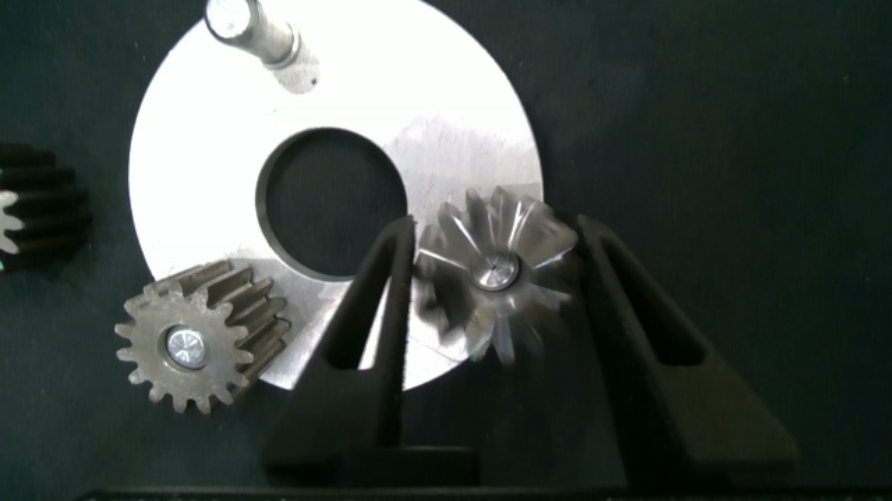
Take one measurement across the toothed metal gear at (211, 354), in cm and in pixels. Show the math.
Real size ≈ 4.1 cm
Edges: (180, 273), (230, 404)
Size in the image = √((230 - 180)² + (404 - 273)²) = 140 px
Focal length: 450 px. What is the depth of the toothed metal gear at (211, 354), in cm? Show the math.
Depth = focal length × real size / size in the image = 450 × 4.1 / 140 = 13.2 cm
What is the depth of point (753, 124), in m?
0.141
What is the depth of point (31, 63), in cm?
15.1
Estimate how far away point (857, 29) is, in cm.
13.5
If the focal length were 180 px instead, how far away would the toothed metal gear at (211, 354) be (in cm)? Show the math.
Depth = focal length × real size / size in the image = 180 × 4.1 / 140 = 5.3 cm
